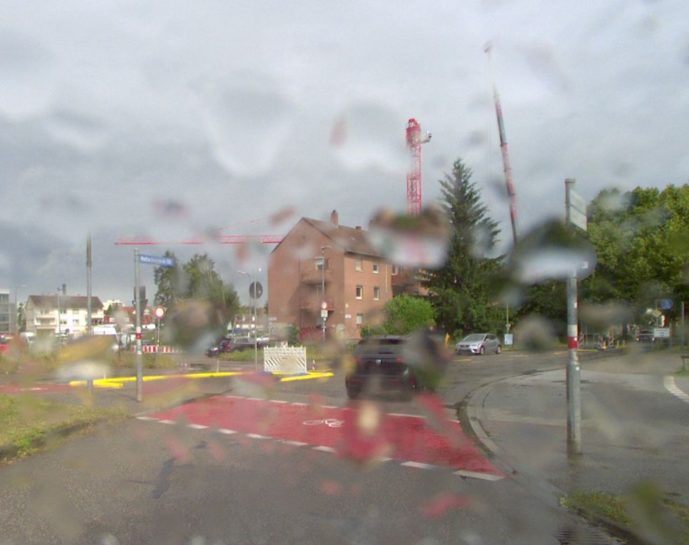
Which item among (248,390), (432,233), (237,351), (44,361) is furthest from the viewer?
(432,233)

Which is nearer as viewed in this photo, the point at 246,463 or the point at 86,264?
the point at 246,463

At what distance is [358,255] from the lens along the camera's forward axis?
61.7 meters

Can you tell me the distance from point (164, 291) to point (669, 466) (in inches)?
1020

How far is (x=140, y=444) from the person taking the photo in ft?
26.5

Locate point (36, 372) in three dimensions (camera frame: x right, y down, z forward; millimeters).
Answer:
(-13050, 4054, 23415)

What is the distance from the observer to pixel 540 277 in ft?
270

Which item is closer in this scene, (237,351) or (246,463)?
(246,463)

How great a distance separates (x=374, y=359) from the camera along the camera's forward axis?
46.8ft

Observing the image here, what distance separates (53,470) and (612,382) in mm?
17244

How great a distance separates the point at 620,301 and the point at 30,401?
66.0 meters

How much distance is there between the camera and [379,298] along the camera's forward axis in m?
65.0

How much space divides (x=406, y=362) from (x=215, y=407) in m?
4.37

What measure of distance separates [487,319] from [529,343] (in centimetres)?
488

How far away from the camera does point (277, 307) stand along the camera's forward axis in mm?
63444

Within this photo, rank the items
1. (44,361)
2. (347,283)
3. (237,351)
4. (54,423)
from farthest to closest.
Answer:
(347,283) → (237,351) → (44,361) → (54,423)

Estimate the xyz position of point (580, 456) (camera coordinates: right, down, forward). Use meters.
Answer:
(2.87, 2.32, 8.30)

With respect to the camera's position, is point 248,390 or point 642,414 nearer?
point 642,414

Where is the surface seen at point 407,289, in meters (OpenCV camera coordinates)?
(6.21, 2.05, 70.23)

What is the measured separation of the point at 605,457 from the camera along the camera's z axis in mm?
8087

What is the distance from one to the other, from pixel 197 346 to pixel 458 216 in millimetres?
29987

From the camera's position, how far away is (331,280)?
196 feet

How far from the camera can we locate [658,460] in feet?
26.0
